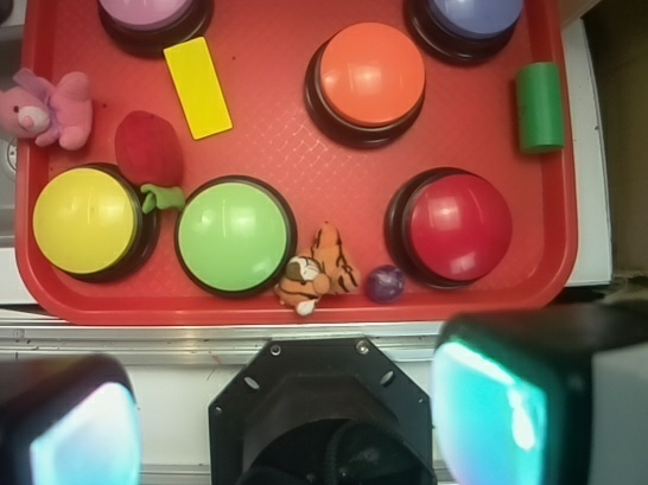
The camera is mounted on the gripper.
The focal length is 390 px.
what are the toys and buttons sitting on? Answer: A red plastic tray.
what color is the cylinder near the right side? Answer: The cylinder is green.
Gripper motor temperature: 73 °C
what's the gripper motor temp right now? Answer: The gripper motor is at 73 °C.
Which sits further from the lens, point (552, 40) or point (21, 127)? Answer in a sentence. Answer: From the camera's viewpoint, the farther of point (21, 127) and point (552, 40) is point (552, 40).
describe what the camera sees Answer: A top-down view of a tray holding several colorful dome buttons, small plush toys, a couple of blocks and a small ball, with parts of the gripper at the bottom edge.
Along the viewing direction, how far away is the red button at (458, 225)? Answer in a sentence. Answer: The camera sees the red button at (458, 225) at a depth of 0.259 m.
